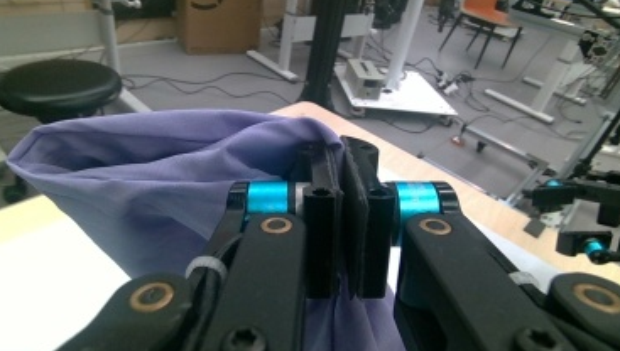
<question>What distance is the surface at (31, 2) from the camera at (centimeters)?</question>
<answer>145</answer>
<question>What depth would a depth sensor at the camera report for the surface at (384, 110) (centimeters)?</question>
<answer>218</answer>
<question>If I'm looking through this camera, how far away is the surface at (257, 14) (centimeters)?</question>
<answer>253</answer>
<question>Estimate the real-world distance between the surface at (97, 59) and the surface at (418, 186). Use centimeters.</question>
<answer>241</answer>
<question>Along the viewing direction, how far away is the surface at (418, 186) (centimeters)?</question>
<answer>9</answer>
